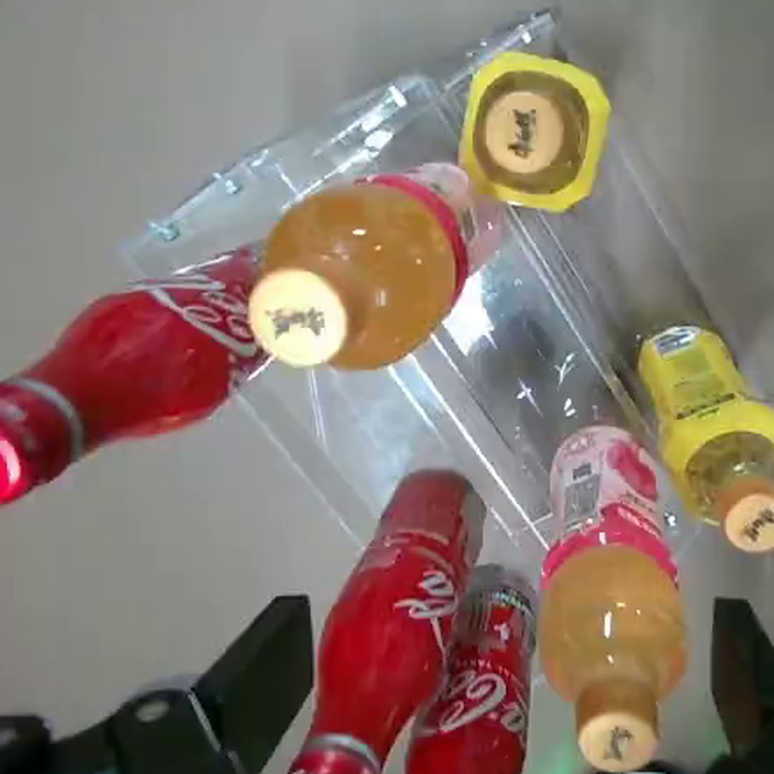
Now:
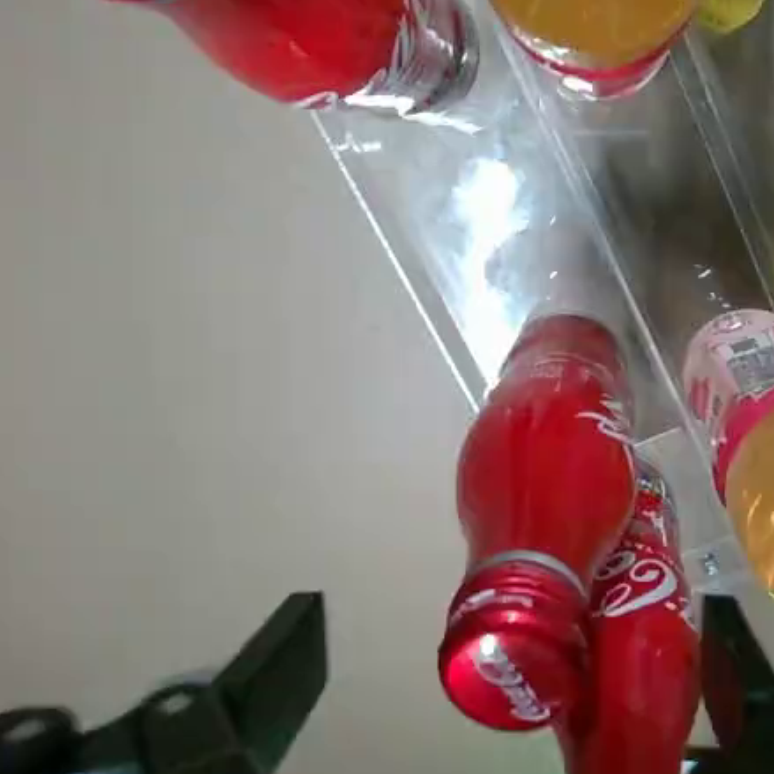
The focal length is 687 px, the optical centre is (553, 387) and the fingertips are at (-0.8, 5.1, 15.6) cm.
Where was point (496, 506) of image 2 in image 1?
[330, 691]
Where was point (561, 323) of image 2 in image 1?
[418, 489]
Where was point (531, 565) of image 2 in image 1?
[337, 748]
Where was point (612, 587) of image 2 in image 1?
[450, 706]
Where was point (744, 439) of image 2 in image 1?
[554, 574]
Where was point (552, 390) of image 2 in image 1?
[383, 580]
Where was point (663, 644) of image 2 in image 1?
[482, 749]
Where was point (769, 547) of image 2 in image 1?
[558, 667]
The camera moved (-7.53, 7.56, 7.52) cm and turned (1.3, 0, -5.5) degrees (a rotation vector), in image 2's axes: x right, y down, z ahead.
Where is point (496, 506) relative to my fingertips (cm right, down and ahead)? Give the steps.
In image 1: (330, 691)
Lens distortion: small
Corrected for the turn = (330, 691) rotated by (-1.3, 0, 5.5) degrees = (299, 687)
Shift in x = 299 - 496 = -197 px
Pixels from centre = 299 - 553 = -254 px
Depth = (focal length * move right - pixels from centre * move ahead) / shift = (687 * (-7.53) - (-254) * 7.52) / (-197) = (-5173.11 - (-1910.08)) / (-197) = -3263.03 / (-197) = 16.6 cm
Right of the camera = (x - centre x) * depth / focal length = (496 - 553) * 16.6 / 687 = -1.4 cm
Down from the camera = (y - centre y) * depth / focal length = (506 - 387) * 16.6 / 687 = 2.9 cm
From the fingertips = (right, down, depth) - fingertips = (-1.4, 2.9, 16.6) - (-0.8, 5.1, 15.6) = (-0.6, -2.2, 1.0) cm
Between the fingers? no
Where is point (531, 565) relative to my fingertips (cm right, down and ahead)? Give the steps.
In image 1: (337, 748)
Lens distortion: small
Corrected for the turn = (337, 748) rotated by (-1.3, 0, 5.5) degrees = (300, 745)
Shift in x = 300 - 531 = -231 px
Pixels from centre = 300 - 553 = -253 px
Depth = (focal length * move right - pixels from centre * move ahead) / shift = (687 * (-7.53) - (-253) * 7.52) / (-231) = (-5173.11 - (-1902.56)) / (-231) = -3270.55 / (-231) = 14.2 cm
Right of the camera = (x - centre x) * depth / focal length = (531 - 553) * 14.2 / 687 = -0.5 cm
Down from the camera = (y - centre y) * depth / focal length = (565 - 387) * 14.2 / 687 = 3.7 cm
From the fingertips = (right, down, depth) - fingertips = (-0.5, 3.7, 14.2) - (-0.8, 5.1, 15.6) = (0.3, -1.4, -1.4) cm
Between the fingers? maybe
